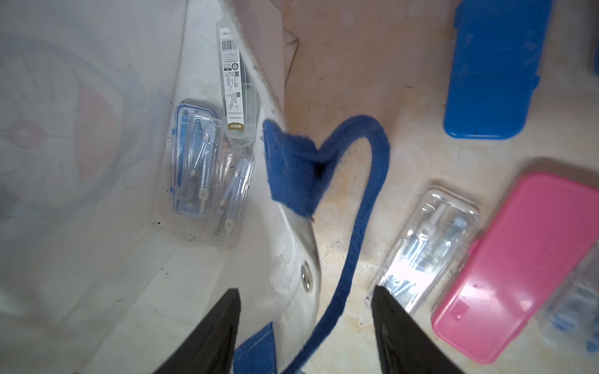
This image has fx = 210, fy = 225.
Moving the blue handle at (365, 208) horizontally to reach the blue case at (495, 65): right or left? right
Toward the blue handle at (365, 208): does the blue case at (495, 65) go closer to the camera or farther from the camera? farther
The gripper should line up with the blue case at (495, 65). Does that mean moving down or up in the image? up
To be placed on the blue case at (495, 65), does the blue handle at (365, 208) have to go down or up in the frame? up
